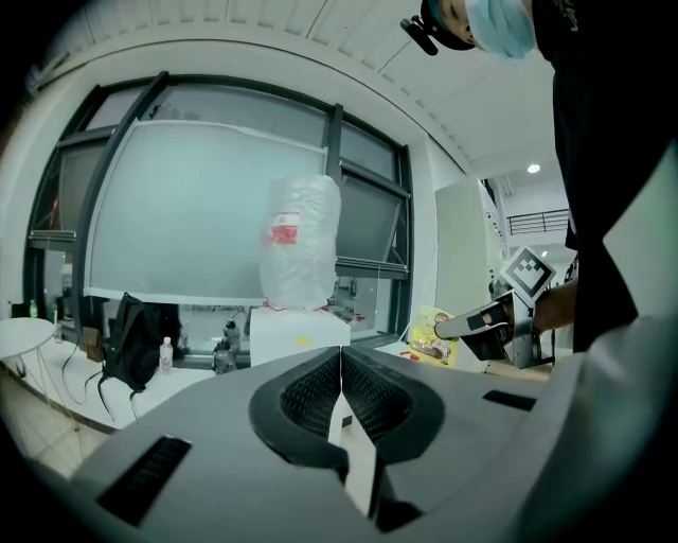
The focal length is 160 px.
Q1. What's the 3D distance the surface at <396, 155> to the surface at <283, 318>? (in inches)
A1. 93.1

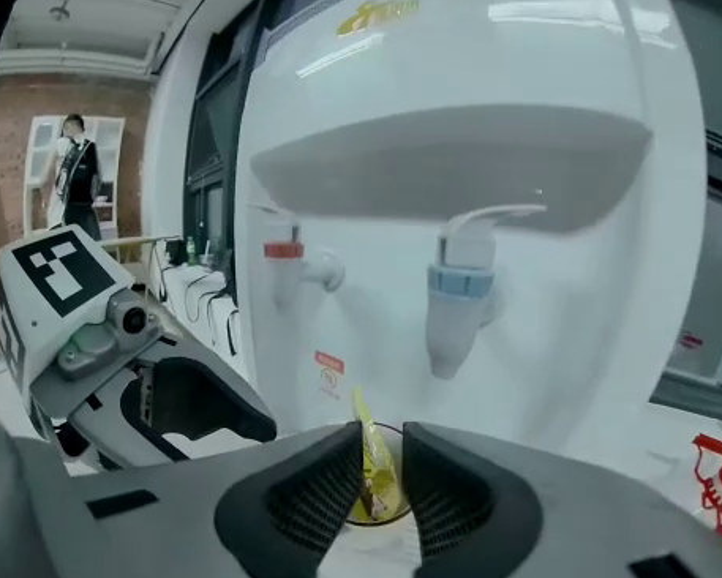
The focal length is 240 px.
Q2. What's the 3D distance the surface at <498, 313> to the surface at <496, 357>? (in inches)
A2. 1.1

